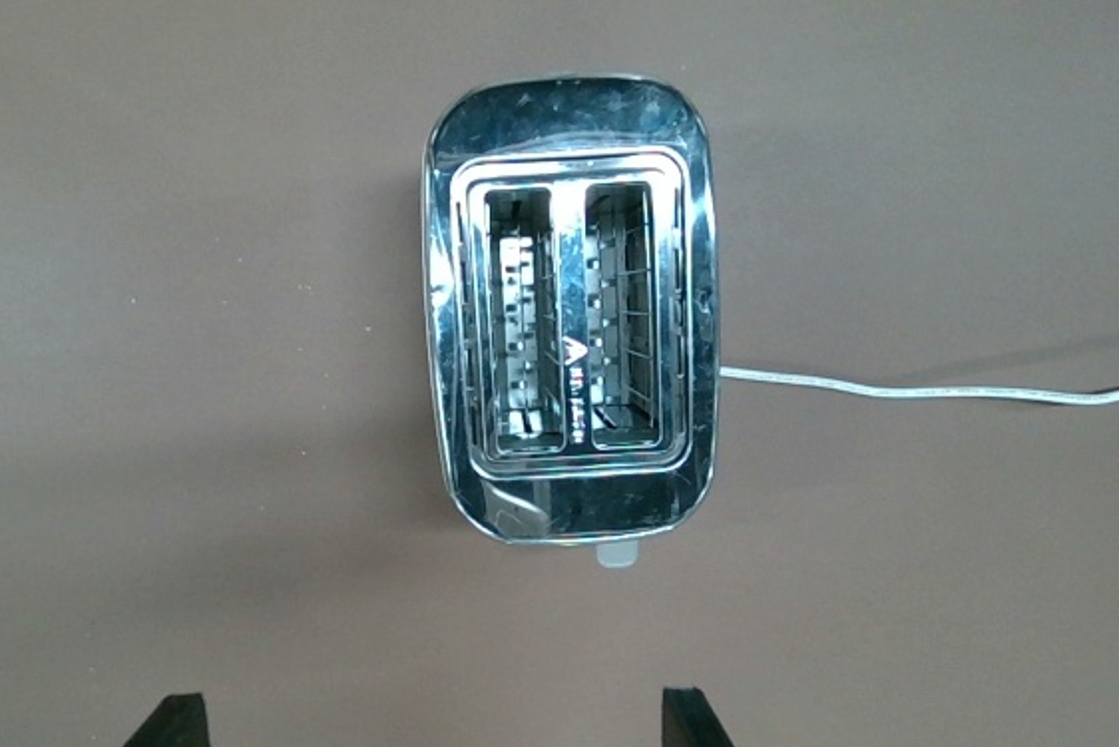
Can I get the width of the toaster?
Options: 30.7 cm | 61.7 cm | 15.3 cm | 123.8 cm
15.3 cm
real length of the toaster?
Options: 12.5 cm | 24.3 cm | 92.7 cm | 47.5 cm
24.3 cm
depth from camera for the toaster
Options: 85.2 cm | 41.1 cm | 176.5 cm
41.1 cm
